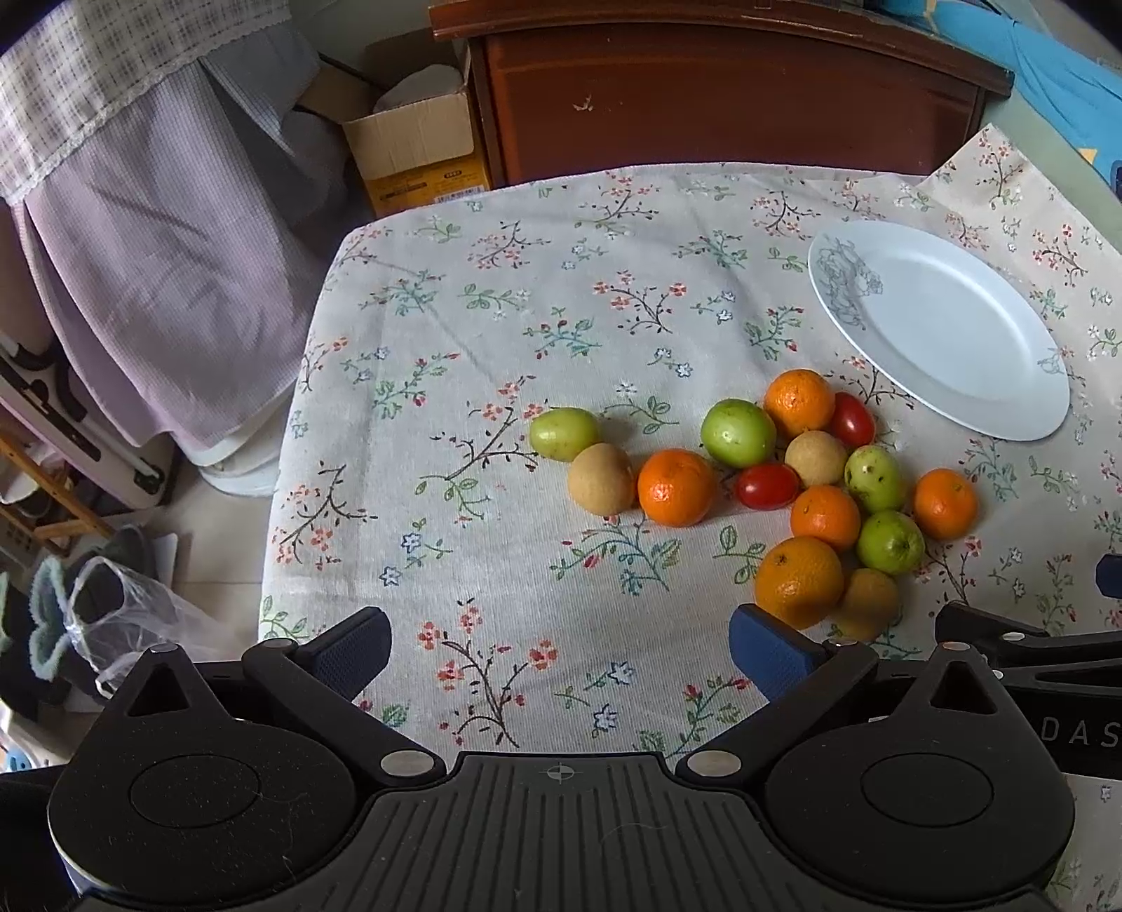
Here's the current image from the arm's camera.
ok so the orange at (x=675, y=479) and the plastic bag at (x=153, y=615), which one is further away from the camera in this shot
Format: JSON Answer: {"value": "plastic bag"}
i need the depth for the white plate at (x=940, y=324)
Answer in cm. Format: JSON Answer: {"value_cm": 26.2}
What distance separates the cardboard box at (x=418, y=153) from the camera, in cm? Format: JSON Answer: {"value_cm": 42.6}
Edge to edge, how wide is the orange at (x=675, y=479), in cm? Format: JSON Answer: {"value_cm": 3.2}
